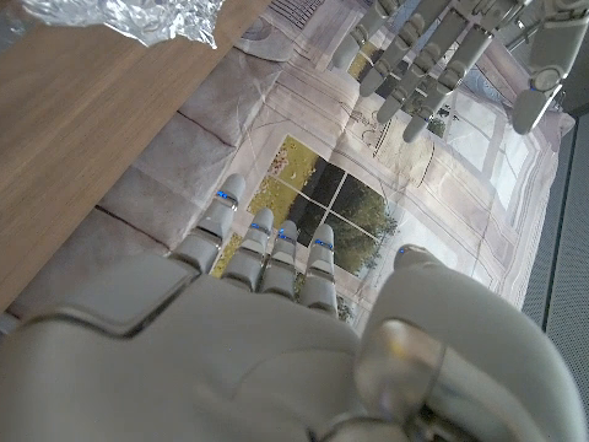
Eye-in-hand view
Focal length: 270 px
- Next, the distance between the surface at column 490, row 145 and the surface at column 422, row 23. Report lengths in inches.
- 21.5 inches or so.
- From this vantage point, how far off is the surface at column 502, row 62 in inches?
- Approximately 32.1 inches.
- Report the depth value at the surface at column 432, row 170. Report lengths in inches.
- I'd say 21.8 inches.
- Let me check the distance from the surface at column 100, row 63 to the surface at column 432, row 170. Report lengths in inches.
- Roughly 21.5 inches.
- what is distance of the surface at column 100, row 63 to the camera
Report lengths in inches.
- It's 9.5 inches away.
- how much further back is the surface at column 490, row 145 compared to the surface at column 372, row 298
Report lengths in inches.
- The surface at column 490, row 145 is 6.4 inches farther back.
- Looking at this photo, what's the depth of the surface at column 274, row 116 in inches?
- Its depth is about 19.6 inches.
